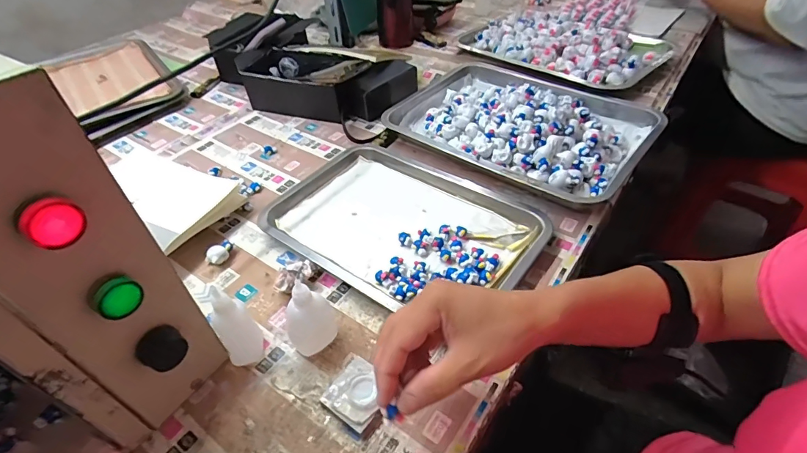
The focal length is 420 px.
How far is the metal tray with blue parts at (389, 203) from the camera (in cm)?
50.0
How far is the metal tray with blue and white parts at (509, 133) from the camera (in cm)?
59.8
